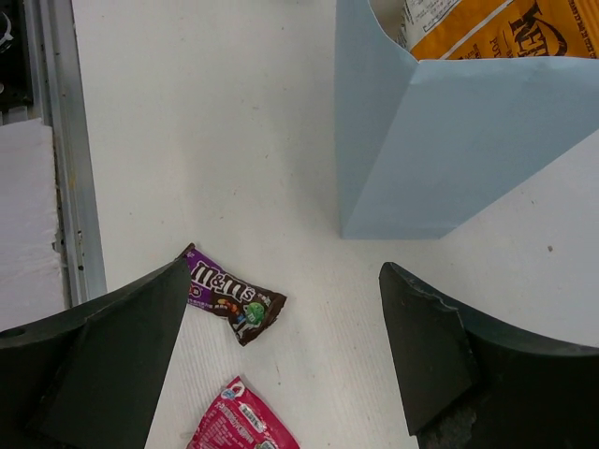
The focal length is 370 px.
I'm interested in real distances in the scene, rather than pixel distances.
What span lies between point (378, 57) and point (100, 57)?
43.4cm

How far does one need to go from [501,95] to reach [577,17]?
3.24 inches

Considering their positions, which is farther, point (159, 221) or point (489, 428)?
point (159, 221)

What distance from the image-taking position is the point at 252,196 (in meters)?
0.418

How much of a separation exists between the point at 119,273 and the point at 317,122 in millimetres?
285

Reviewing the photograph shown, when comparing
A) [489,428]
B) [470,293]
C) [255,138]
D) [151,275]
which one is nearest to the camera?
[489,428]

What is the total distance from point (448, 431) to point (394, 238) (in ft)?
1.071

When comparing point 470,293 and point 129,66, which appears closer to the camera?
point 470,293

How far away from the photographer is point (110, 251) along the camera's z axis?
15.68 inches

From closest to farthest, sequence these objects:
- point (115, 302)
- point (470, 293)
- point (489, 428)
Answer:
point (489, 428) < point (115, 302) < point (470, 293)

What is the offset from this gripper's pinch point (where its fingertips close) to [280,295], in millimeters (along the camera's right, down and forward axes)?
(-13, 47, 211)

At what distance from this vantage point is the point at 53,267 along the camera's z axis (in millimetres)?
388

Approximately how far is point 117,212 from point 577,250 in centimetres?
51.9

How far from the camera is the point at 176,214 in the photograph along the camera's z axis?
16.18 inches

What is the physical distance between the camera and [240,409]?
0.350m

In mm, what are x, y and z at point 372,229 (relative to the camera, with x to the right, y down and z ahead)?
(72, 0, 369)

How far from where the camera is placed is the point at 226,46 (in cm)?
47.4

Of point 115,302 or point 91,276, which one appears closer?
point 115,302

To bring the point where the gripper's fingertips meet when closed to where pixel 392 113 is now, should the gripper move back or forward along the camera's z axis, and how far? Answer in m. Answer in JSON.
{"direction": "forward", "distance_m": 0.036}

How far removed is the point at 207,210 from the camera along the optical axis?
0.413 meters

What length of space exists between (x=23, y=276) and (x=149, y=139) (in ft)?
0.658

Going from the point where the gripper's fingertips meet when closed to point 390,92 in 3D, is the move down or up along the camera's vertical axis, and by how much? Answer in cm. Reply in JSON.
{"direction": "up", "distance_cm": 8.4}

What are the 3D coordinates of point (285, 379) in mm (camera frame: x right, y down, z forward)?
(-14, 149, 366)

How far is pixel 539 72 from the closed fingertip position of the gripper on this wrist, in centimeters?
13.8

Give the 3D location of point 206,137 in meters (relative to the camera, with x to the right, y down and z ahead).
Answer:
(-0.112, -0.110, 0.438)

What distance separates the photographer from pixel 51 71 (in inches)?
18.48

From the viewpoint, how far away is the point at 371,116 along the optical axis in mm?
218
